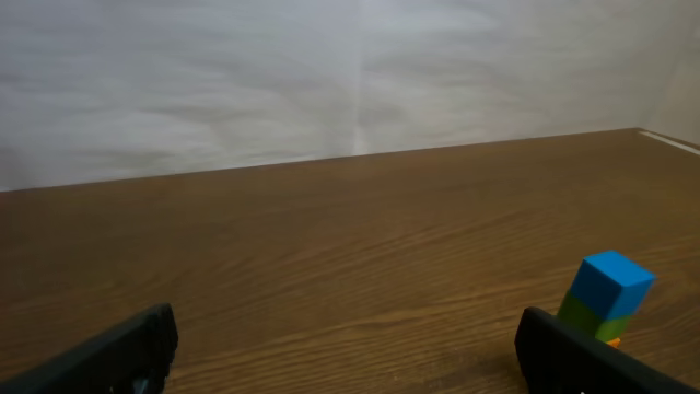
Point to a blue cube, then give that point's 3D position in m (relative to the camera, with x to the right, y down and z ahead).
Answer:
(608, 282), at (0.154, 0.049, 0.203)

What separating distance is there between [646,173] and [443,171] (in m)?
0.39

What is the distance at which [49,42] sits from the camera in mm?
464

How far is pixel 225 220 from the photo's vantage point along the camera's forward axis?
0.48m

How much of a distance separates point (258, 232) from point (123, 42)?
12.99 inches

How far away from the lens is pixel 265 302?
0.35 m

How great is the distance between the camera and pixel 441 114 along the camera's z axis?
711 mm

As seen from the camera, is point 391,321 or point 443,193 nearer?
point 391,321

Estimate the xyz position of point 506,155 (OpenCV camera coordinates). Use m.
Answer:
(0.334, -0.085, 0.717)

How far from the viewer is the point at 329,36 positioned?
0.57 metres

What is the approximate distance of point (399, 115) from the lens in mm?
681

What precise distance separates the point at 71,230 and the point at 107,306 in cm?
17.4

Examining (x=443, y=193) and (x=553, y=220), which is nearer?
(x=553, y=220)

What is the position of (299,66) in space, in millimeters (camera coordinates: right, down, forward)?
(-71, -216, 582)

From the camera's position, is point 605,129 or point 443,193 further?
point 605,129

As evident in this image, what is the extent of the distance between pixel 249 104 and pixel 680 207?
2.302ft

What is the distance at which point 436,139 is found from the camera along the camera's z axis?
0.73 metres

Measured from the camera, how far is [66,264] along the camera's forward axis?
389 mm
